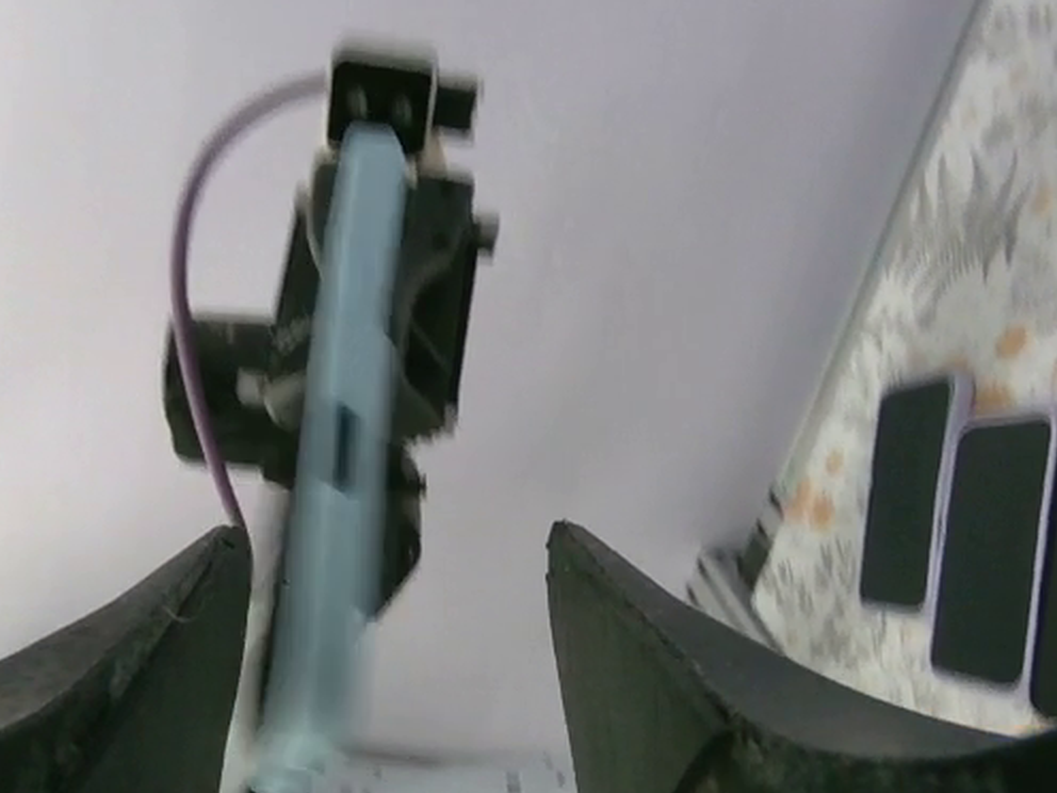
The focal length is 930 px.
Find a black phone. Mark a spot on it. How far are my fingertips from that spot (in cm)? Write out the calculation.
Where the fingertips would meet: at (395, 541), depth ≈ 14.9 cm
Black phone: at (998, 504), depth ≈ 49.0 cm
Ahead = object depth - fingertip depth = 49.0 - 14.9 = 34.1 cm
Right of the fingertips ≈ 32.1 cm
Down from the fingertips ≈ 2.2 cm
Straight-line distance = sqrt(ahead^2 + right^2 + down^2) = sqrt(34.1^2 + 32.1^2 + 2.2^2) = 46.9 cm
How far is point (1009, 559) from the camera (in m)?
0.476
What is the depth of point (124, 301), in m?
0.766
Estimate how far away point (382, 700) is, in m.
0.922
